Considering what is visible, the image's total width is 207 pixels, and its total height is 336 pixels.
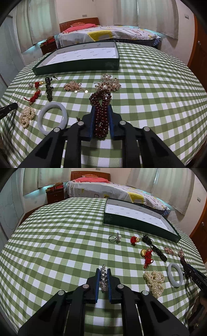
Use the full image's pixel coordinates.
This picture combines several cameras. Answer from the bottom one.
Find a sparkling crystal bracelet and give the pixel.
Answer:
(103,278)

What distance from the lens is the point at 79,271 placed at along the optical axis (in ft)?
0.413

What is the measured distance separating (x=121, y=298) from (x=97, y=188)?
37.19 inches

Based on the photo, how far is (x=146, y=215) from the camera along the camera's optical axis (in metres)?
0.331

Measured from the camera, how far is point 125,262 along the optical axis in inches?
5.82

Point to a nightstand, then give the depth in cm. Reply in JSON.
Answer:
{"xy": [55, 195], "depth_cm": 128.0}

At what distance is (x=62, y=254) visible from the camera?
141 millimetres

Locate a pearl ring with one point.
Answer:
(115,238)

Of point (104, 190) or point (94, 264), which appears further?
point (104, 190)

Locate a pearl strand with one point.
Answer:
[155, 282]

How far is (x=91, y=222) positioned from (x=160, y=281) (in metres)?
0.226

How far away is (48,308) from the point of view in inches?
1.52

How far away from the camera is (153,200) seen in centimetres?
84.6

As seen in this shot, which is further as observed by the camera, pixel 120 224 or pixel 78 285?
pixel 120 224

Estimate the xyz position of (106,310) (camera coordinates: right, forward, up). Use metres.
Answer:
(0.004, 0.092, -0.084)

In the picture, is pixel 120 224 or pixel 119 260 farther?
pixel 120 224

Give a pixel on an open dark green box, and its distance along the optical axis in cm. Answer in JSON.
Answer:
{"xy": [137, 213], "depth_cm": 32.5}

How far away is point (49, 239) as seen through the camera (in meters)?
0.161

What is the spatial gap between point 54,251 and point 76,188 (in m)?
1.466

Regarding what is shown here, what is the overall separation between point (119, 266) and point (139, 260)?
0.048 m

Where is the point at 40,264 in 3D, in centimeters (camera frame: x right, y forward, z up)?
(-12.3, 11.9, -2.5)

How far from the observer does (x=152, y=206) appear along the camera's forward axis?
0.700 m
